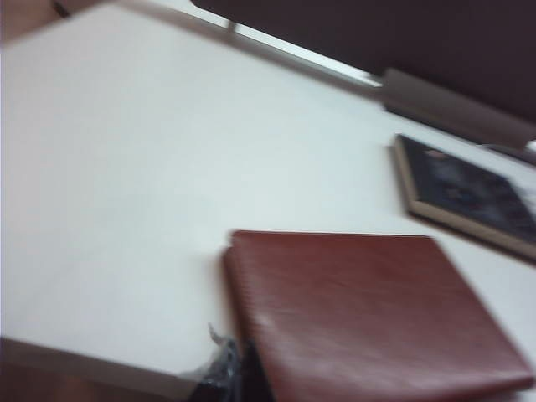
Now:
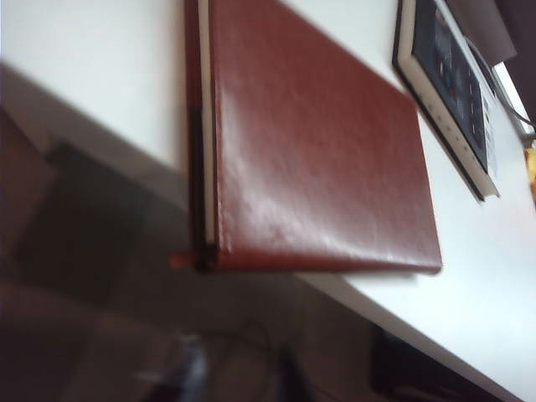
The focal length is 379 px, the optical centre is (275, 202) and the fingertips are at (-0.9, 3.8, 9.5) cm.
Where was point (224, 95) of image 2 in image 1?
[263, 319]
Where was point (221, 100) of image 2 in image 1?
[262, 324]
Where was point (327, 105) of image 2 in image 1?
[345, 285]
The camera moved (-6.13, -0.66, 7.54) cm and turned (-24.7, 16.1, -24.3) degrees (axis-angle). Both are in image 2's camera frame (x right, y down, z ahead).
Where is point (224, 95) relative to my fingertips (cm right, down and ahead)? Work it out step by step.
In image 1: (263, 319)
Lens distortion: small
Corrected for the turn = (263, 319) rotated by (24.7, -16.1, 24.3) degrees = (142, 118)
Parallax in x = 142 - 224 = -82 px
Pixels from centre = 142 - 275 = -133 px
Depth = (focal length * move right - pixels from centre * move ahead) / parallax = (379 * (-6.13) - (-133) * 7.54) / (-82) = (-2323.27 - (-1002.82)) / (-82) = -1320.45 / (-82) = 16.1 cm
Right of the camera = (x - centre x) * depth / focal length = (224 - 275) * 16.1 / 379 = -2.2 cm
Down from the camera = (y - centre y) * depth / focal length = (95 - 202) * 16.1 / 379 = -4.5 cm
From the fingertips = (right, down, depth) - fingertips = (-2.2, -4.5, 16.1) - (-0.9, 3.8, 9.5) = (-1.3, -8.3, 6.6) cm
Between the fingers? no
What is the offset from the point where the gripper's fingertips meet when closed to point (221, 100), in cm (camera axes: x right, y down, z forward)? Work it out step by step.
In image 1: (262, 324)
Lens distortion: small
Corrected for the turn = (262, 324) rotated by (24.7, -16.1, 24.3) degrees = (139, 123)
Parallax in x = 139 - 221 = -82 px
Pixels from centre = 139 - 275 = -136 px
Depth = (focal length * move right - pixels from centre * move ahead) / parallax = (379 * (-6.13) - (-136) * 7.54) / (-82) = (-2323.27 - (-1025.44)) / (-82) = -1297.83 / (-82) = 15.8 cm
Right of the camera = (x - centre x) * depth / focal length = (221 - 275) * 15.8 / 379 = -2.3 cm
Down from the camera = (y - centre y) * depth / focal length = (100 - 202) * 15.8 / 379 = -4.3 cm
From the fingertips = (right, down, depth) - fingertips = (-2.3, -4.3, 15.8) - (-0.9, 3.8, 9.5) = (-1.4, -8.1, 6.3) cm
Between the fingers? no
